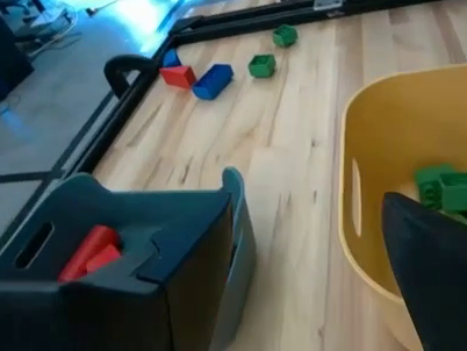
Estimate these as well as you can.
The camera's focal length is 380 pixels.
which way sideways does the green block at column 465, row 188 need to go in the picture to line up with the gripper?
left
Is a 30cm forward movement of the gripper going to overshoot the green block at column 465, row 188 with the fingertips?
yes
